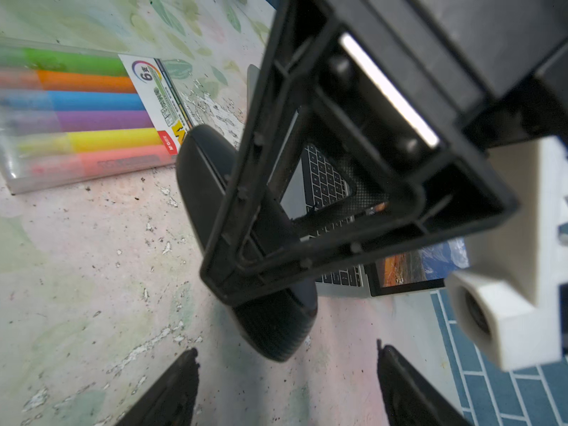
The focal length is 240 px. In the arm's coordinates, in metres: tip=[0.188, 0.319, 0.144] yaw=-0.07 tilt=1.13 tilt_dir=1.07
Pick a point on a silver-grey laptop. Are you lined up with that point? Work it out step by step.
Silver-grey laptop: pixel (414, 269)
Going straight down, the gripper lands at: (170, 358)
Offset right in the picture ≈ 0.273 m
Offset up in the picture ≈ 0.102 m
Picture right, in the arm's axes = (cos(yaw), sin(yaw)) = (cos(-0.07), sin(-0.07)) = (0.998, -0.070)
Picture up, in the arm's axes = (-sin(yaw), cos(yaw)) = (0.070, 0.998)
Move = offset right * picture right + offset up * picture up = 0.273 * (0.998, -0.070) + 0.102 * (0.070, 0.998) = (0.280, 0.083) m
Goal = tip + move = (0.188, 0.319) + (0.280, 0.083) = (0.468, 0.402) m
Distance to move = sqrt(0.280^2 + 0.083^2) = 0.292 m
Lined up (within 0.02 m)? 0.292 >= 0.02, so no
